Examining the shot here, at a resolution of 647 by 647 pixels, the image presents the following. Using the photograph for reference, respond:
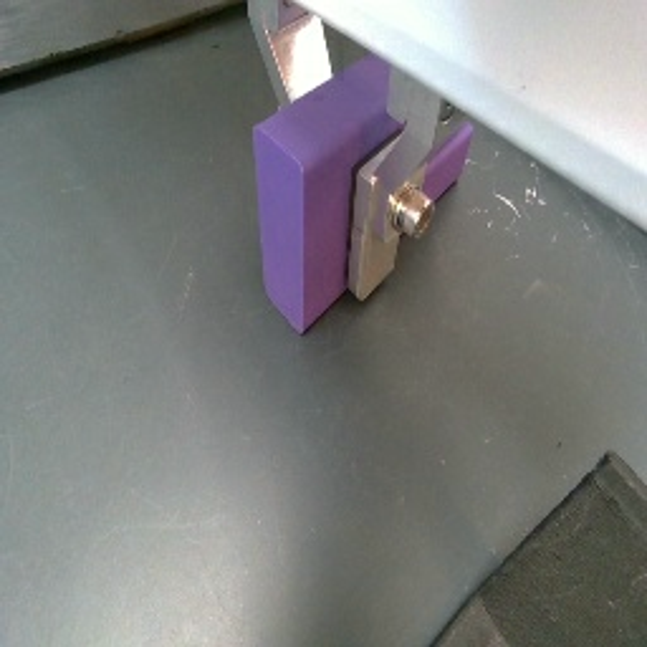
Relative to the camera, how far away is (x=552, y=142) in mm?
63

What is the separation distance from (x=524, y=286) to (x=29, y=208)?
20.0 cm

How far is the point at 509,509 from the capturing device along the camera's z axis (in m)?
0.114

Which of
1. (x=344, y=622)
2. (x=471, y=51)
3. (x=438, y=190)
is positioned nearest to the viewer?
(x=471, y=51)

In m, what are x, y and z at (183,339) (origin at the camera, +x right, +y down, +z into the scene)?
(-0.045, 0.004, 0.135)

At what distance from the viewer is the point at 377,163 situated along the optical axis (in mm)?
118

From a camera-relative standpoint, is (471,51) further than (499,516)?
No

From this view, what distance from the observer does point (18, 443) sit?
0.115 m

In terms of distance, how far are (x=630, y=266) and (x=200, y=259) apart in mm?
175

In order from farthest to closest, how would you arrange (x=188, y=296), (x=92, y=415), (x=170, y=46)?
(x=170, y=46) → (x=188, y=296) → (x=92, y=415)

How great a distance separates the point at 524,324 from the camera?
14.6 cm

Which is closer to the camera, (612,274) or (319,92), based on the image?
(319,92)

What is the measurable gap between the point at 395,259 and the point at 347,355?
0.041 m

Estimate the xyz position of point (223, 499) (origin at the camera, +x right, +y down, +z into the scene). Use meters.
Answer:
(-0.026, 0.037, 0.112)

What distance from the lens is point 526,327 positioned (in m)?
0.145

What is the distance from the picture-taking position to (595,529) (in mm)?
83

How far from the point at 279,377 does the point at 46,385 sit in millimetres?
74

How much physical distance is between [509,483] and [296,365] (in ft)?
0.232

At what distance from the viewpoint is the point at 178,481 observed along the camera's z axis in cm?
11.3

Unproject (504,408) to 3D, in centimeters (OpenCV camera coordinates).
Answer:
(6.2, 2.0, 12.9)

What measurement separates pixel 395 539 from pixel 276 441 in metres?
0.040

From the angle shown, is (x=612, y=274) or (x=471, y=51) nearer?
(x=471, y=51)

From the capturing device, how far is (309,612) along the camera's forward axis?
0.327ft
